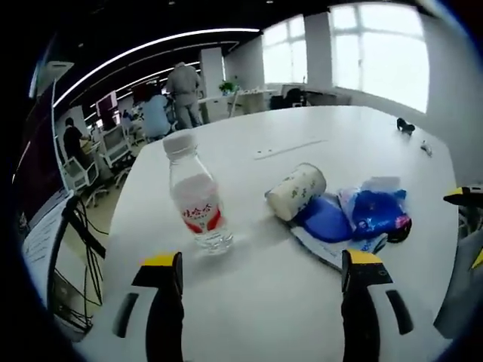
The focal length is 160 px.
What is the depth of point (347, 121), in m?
0.767
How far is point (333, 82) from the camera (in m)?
2.132
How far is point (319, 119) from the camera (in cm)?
78.8
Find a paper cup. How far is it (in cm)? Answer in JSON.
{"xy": [304, 185], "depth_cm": 22.8}
